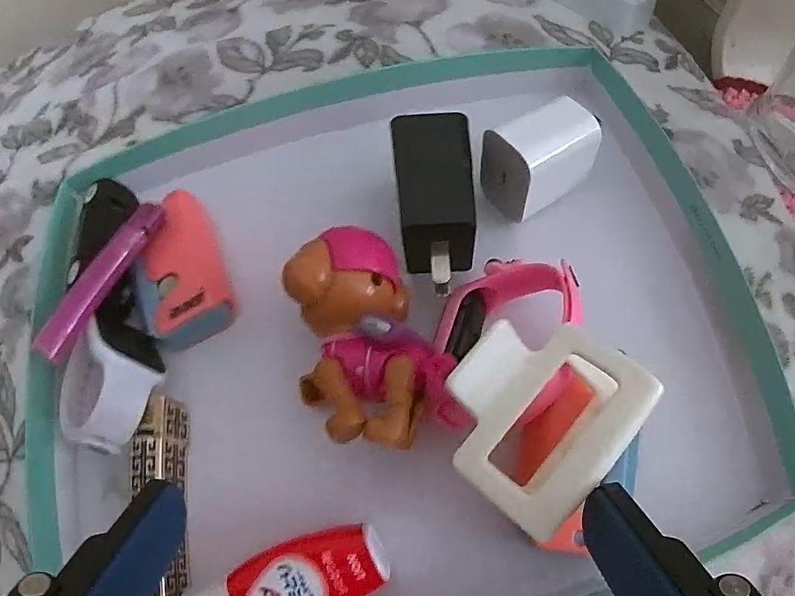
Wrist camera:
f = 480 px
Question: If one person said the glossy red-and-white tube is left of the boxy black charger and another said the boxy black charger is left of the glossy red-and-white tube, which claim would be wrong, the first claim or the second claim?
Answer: the second claim

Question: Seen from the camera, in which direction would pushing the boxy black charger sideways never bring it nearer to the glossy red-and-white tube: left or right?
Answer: right

